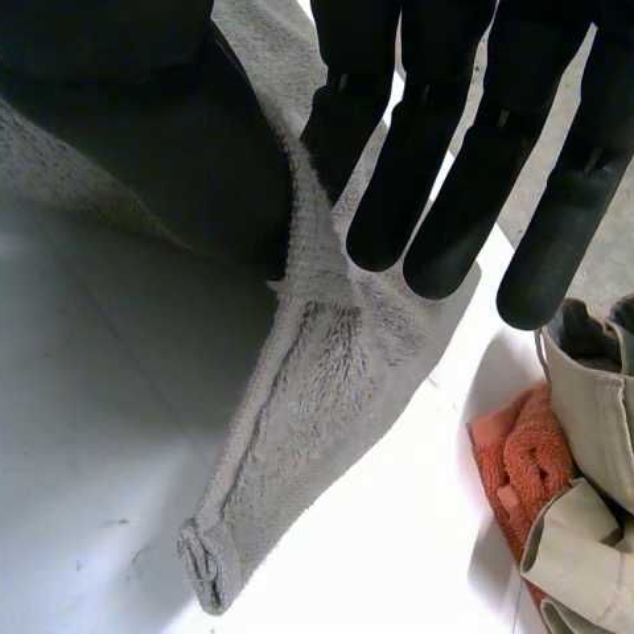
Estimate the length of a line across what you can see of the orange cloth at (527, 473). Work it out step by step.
Physical size ≈ 5.2 cm
Endpoints: (484, 488), (573, 457)
Apparent size = √((573 - 484)² + (488 - 457)²) = 94 px
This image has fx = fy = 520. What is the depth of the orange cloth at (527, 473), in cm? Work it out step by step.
Depth = focal length · physical size / apparent size = 520 · 5.2 / 94 = 28.8 cm
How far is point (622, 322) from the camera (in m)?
0.341
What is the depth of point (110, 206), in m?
0.174
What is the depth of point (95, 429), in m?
0.144
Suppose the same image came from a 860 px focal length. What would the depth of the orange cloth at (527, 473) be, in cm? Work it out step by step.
Depth = focal length · physical size / apparent size = 860 · 5.2 / 94 = 47.6 cm
